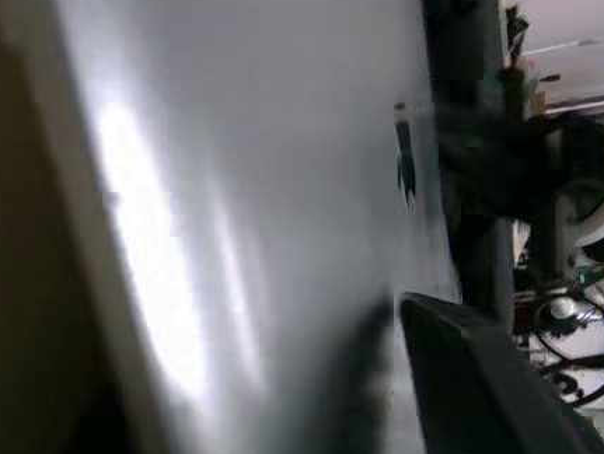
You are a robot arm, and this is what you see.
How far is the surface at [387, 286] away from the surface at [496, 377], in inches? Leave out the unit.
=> 1.8
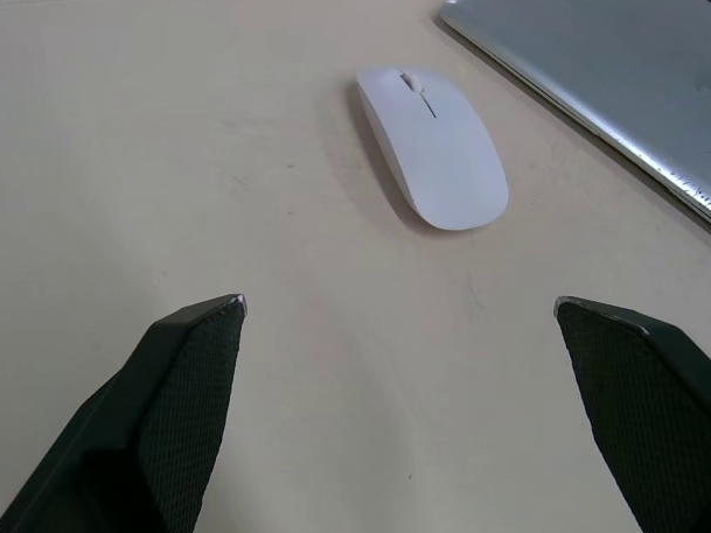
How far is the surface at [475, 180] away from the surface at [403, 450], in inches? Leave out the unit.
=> 5.3
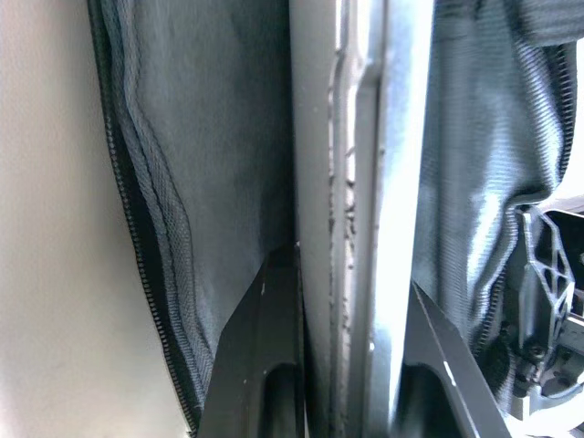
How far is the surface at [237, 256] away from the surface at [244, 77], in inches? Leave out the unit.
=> 1.7
